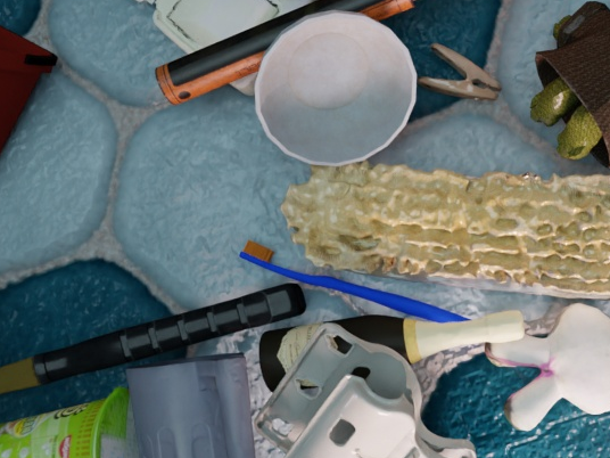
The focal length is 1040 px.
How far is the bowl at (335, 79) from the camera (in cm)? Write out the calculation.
Edge pixels: (254, 87), (417, 87)
Physical size ≈ 10.8 cm
Size in the image = 417 - 254 = 163 px
Distance = focal length · physical size / size in the image = 1040 · 10.8 / 163 = 68.9 cm
